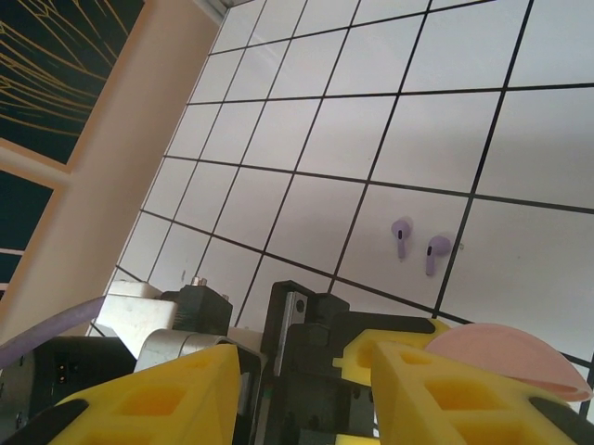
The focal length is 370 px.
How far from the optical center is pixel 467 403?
71mm

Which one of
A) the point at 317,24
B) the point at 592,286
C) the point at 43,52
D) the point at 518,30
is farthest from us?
the point at 43,52

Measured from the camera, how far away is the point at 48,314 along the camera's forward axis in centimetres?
60.1

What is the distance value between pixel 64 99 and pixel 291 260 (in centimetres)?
46.0

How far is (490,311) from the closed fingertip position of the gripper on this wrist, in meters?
0.224

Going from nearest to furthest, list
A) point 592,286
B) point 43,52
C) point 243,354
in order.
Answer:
1. point 243,354
2. point 592,286
3. point 43,52

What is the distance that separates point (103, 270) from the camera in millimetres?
647

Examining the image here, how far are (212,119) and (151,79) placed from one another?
0.173 m

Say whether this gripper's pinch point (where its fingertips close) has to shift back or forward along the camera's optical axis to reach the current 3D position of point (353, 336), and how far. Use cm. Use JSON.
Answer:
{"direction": "forward", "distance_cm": 5.7}

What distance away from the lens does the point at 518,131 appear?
0.970 ft

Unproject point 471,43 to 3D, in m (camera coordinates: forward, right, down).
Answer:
(0.347, 0.167, -0.175)

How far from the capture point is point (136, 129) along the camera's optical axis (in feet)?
2.123

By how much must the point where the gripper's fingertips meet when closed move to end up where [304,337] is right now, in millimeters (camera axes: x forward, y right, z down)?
(66, 1, 14)

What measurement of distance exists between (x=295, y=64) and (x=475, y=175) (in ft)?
0.991

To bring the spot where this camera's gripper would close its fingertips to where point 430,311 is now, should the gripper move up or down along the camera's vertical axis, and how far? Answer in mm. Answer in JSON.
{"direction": "down", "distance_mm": 33}

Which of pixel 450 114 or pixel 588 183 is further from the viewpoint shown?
pixel 450 114

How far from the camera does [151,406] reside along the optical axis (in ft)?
0.236

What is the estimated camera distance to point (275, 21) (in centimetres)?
56.1

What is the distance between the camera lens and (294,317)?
0.172m

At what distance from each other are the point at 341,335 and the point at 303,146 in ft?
1.048

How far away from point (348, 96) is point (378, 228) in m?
0.170

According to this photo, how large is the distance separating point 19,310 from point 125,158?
293 millimetres

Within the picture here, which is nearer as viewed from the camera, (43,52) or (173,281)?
(173,281)

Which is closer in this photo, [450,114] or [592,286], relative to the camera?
[592,286]

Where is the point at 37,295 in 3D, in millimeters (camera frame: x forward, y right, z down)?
(584, -417, 111)

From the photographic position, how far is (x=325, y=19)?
491mm

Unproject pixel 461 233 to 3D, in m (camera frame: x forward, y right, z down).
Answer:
(0.296, 0.134, 0.006)
